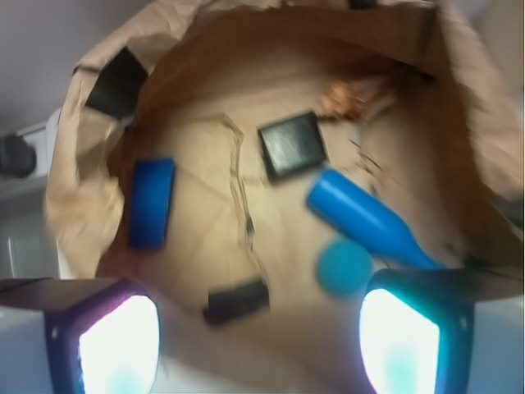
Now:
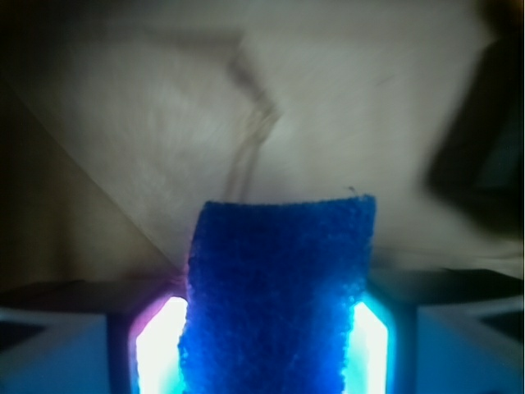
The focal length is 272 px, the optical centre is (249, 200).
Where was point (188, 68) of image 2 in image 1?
[222, 110]
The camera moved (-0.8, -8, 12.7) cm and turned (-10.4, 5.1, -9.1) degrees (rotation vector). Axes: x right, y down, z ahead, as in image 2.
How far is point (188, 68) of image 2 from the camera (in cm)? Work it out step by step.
In image 1: (222, 110)
Lens distortion: small
With the camera's turn undone = (222, 110) rotated by (10.4, -5.1, 9.1) degrees = (214, 44)
Disparity in x = 214 - 188 = 26 px
Pixels from centre = 214 - 249 = -35 px
Depth = (focal length * move right - pixels from centre * move ahead) / disparity = (272 * (-0.8) - (-35) * 12.7) / 26 = (-217.6 - (-444.5)) / 26 = 226.9 / 26 = 8.7 cm
